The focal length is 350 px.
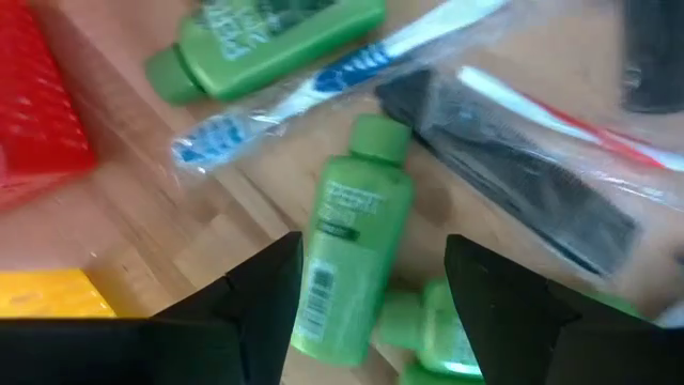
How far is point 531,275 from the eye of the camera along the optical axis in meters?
0.07

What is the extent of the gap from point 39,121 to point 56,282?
6.7 cm

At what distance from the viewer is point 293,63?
12.7cm

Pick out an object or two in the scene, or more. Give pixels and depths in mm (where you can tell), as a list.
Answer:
- green bottle (352, 241): 120 mm
- clear packet (322, 79)

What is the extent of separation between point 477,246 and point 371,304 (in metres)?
0.05

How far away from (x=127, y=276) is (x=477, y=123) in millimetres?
165

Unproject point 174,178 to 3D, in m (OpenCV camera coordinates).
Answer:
(-0.074, -0.008, 0.150)

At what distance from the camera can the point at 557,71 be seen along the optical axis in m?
0.13

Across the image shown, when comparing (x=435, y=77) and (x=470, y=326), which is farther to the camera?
(x=435, y=77)

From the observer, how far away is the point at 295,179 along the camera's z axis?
145mm

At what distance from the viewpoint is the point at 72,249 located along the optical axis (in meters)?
0.16

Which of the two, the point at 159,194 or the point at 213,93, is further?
the point at 159,194

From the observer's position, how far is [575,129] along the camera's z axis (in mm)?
132

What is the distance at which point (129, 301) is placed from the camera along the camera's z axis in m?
0.16

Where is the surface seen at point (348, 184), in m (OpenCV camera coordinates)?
(0.002, -0.004, 0.120)

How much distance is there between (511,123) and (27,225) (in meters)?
0.22

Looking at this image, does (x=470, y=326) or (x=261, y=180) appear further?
(x=261, y=180)

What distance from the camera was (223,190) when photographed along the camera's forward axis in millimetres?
149
